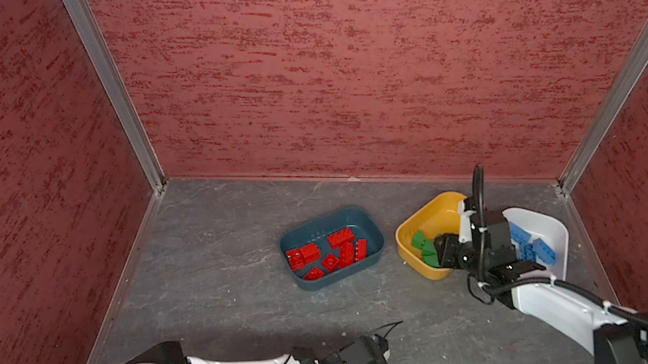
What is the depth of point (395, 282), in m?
1.034
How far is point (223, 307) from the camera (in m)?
0.991
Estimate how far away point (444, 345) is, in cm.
92.9
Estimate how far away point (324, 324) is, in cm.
96.8
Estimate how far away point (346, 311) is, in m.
0.982
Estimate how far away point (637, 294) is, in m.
0.977
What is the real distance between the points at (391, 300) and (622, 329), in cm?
56.0
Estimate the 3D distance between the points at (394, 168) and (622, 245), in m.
0.607
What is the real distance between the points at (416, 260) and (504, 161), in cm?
44.4
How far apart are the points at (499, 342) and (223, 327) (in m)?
0.610
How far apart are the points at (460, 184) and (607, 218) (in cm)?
38.0
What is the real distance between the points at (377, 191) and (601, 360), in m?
0.801
